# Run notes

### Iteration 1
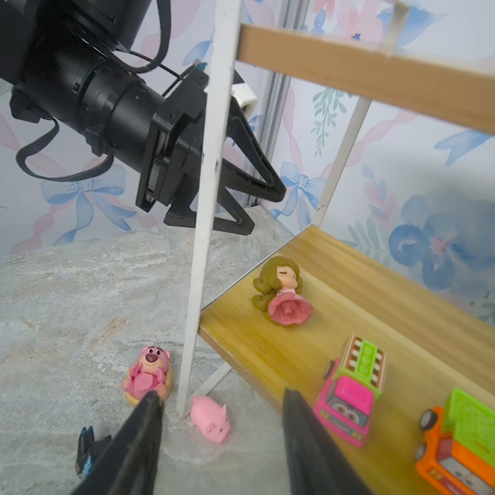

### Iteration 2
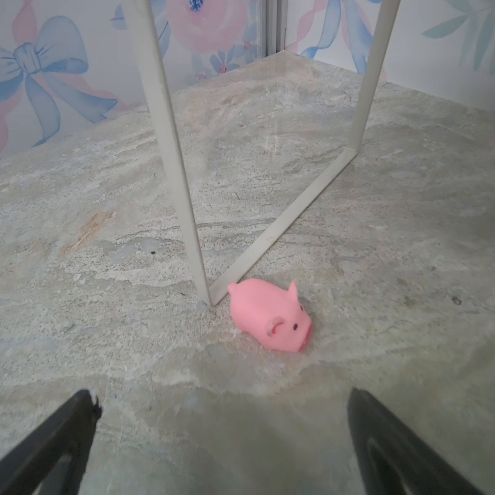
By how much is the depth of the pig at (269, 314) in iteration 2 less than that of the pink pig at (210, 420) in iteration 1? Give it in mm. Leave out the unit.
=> 144
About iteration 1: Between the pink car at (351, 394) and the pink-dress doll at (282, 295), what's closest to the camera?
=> pink car
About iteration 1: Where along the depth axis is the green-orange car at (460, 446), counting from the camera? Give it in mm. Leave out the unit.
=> 145
